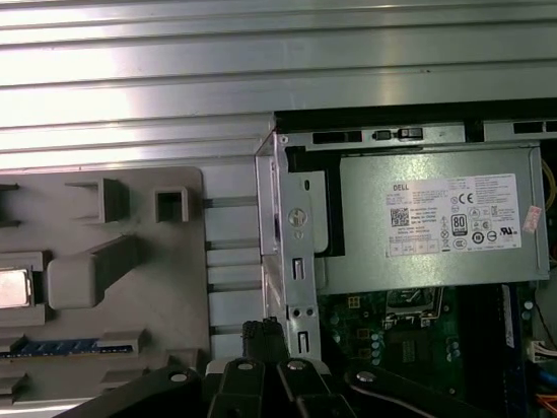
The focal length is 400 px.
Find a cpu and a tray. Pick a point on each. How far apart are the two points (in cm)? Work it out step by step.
Cpu: at (10, 287), depth ≈ 35.5 cm
Tray: at (169, 285), depth ≈ 37.3 cm
Gap in the image plane ≈ 14.0 cm
Depth gap = 37.3 − 35.5 = 1.8 cm
Total distance = √(gap in the image plane² + depth gap²) = √(14.0² + 1.8²) = 14.1 cm
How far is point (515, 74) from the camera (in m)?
0.39
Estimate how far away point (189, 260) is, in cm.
37.4
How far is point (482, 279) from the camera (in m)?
0.23
